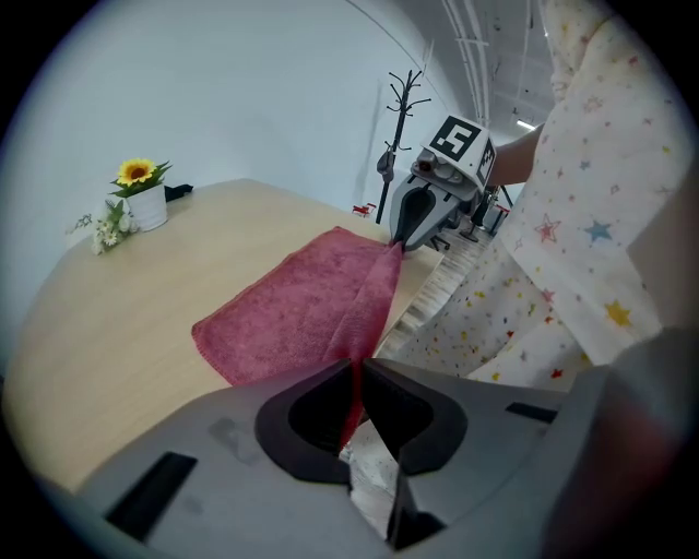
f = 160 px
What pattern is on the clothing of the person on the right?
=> It has colourful stars scattered over a white background.
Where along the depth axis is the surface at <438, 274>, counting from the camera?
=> The distance between the lens and the surface at <438, 274> is 66.0 inches.
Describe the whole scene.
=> Two grippers hold a pinkish-red towel along one side of a light wooden table, with part of it lying on the tabletop. A small potted sunflower and some white flowers sit on the far left of the table. A person in patterned clothing is on the right, and a black coat rack stands in the background.
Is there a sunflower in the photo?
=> Yes, a yellow sunflower stands in a white pot.
